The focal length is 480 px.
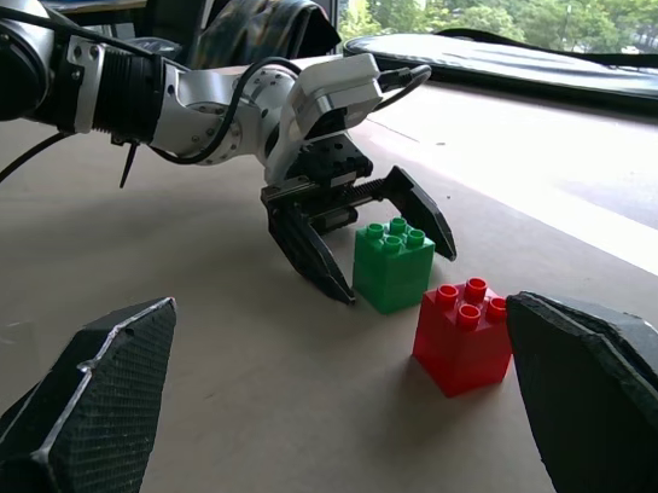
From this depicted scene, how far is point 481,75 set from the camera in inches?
27.69

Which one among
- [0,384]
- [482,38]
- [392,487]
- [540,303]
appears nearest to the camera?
[540,303]

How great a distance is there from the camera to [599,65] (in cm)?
73.5

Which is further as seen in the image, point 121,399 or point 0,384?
point 0,384

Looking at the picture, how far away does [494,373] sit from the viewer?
21.9 centimetres

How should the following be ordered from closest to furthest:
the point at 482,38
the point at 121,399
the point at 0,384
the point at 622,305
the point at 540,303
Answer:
1. the point at 121,399
2. the point at 540,303
3. the point at 0,384
4. the point at 622,305
5. the point at 482,38

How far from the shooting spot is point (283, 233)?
292 mm

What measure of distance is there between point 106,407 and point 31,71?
265mm

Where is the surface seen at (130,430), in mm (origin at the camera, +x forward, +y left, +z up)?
(74, 32, -30)

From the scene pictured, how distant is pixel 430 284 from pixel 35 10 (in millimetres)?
287

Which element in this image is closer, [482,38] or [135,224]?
[135,224]

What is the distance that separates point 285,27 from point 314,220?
76.3cm

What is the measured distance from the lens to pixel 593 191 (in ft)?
1.35

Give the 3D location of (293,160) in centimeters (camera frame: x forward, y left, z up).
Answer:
(29.5, 2.2, 5.3)

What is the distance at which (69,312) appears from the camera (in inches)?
10.33

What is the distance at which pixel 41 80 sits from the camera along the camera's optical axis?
0.870 feet

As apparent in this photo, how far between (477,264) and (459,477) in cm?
15.6

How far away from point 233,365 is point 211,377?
0.01 m

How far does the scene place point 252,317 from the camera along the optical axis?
0.26 metres

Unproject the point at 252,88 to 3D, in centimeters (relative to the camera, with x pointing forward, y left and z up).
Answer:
(33.7, 5.4, 11.2)

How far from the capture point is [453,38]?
0.91 metres

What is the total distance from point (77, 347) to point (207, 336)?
0.18m
